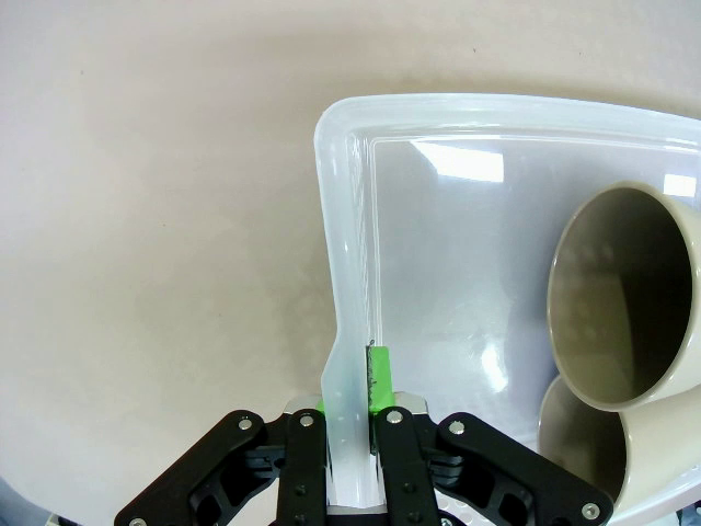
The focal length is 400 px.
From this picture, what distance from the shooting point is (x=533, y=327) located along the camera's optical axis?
183 mm

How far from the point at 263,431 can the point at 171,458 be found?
0.639 ft

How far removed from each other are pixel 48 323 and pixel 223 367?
0.126 m

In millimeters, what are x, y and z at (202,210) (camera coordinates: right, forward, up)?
(-68, 172, 27)

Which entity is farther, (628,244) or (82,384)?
(82,384)

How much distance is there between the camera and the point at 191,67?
14.7 centimetres

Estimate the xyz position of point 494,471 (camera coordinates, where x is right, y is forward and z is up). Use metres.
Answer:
(0.036, 0.086, -0.051)

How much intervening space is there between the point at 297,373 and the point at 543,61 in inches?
7.67

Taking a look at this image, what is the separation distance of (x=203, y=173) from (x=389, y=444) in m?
0.136

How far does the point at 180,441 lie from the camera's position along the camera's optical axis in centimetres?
23.3

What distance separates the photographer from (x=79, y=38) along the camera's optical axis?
138 mm

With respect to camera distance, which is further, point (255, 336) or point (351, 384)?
point (255, 336)

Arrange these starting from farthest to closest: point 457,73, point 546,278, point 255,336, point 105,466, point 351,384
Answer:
point 105,466
point 255,336
point 546,278
point 457,73
point 351,384

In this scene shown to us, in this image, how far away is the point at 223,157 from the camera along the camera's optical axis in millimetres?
163

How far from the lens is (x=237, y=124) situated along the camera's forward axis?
158 millimetres

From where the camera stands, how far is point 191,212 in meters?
0.173

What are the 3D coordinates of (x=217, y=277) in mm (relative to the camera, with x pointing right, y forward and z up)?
(-64, 185, -4)

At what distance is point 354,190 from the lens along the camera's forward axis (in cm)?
14.1

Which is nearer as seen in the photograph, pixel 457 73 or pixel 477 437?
pixel 477 437

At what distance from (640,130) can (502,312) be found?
108 mm

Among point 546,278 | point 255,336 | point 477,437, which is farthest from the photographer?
point 255,336

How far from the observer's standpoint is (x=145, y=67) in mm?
147

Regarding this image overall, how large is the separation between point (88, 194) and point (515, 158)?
0.205m
